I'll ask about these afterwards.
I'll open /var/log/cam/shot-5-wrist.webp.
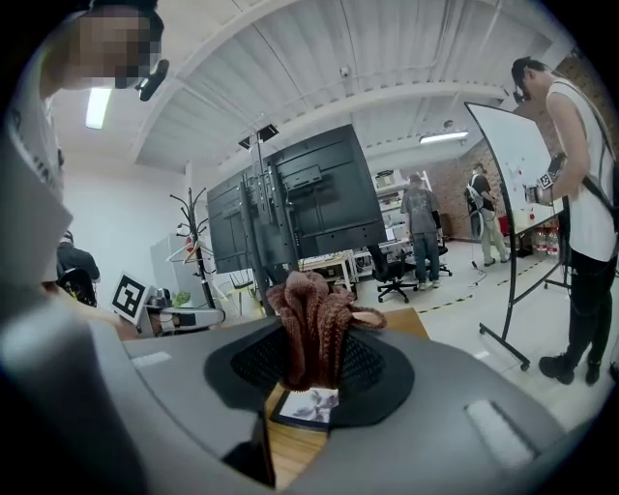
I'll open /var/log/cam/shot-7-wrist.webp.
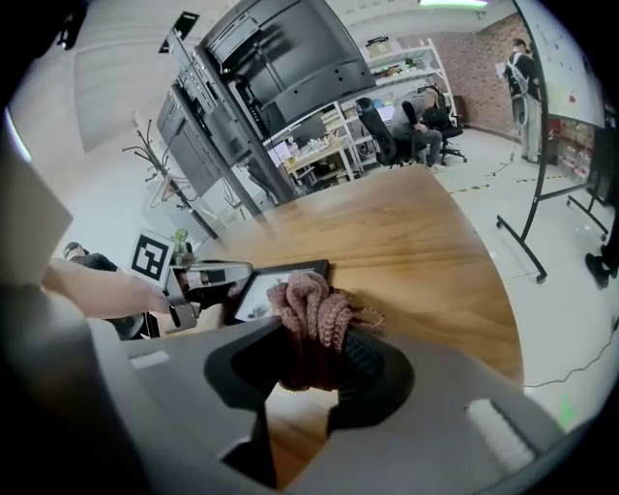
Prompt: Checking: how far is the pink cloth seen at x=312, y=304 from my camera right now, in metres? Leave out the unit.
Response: 0.09

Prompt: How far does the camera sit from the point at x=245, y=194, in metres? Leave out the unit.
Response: 0.61

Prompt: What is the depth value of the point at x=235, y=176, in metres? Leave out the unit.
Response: 0.57

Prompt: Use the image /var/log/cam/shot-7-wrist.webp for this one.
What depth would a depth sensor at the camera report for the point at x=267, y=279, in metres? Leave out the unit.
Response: 0.23

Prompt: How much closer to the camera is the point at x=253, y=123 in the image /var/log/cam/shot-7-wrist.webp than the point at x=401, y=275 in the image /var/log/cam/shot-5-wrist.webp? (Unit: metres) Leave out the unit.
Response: 1.33

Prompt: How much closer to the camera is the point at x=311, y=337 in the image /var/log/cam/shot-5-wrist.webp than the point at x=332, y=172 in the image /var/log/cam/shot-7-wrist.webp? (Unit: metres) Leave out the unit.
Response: 2.88

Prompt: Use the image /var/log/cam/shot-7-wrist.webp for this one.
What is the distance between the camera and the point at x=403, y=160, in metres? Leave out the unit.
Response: 1.45

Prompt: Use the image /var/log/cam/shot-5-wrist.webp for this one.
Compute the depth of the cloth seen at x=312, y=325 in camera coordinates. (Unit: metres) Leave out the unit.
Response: 0.09

